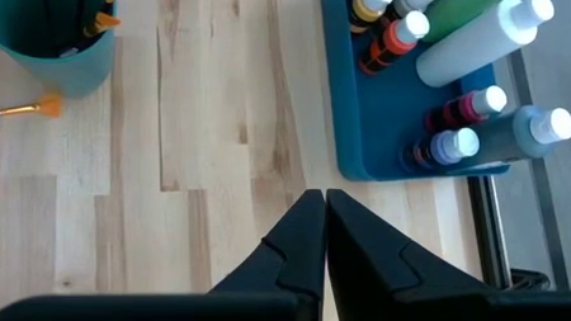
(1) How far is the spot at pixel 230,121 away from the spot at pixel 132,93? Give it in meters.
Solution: 0.098 meters
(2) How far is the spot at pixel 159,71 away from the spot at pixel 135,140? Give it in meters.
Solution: 0.073 meters
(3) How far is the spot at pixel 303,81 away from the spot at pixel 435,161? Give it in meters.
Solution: 0.165 meters
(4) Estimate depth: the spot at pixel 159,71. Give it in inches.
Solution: 16.2 inches
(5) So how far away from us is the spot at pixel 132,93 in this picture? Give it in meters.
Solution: 0.399 meters
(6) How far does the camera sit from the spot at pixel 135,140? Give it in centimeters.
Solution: 39.3 centimeters
